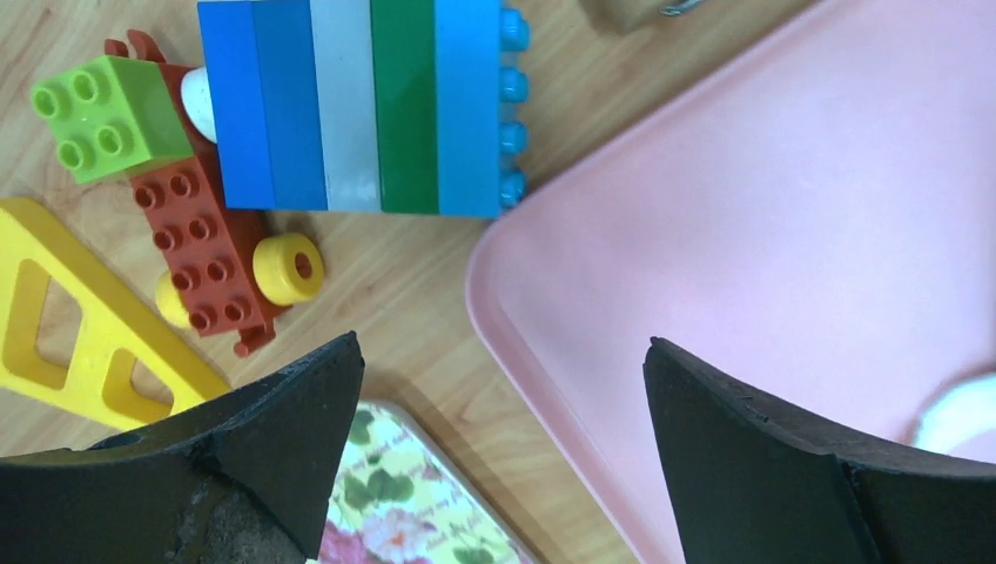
forward gap from the jaw tips along the gripper's pointing direction to the yellow triangle:
0.041 m
the pink tray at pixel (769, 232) depth along approach from the jaw tips:
0.043 m
fingertip-to-yellow triangle lateral offset:
Left: 0.165 m
the pink tray sideways distance from gripper:
Right: 0.091 m
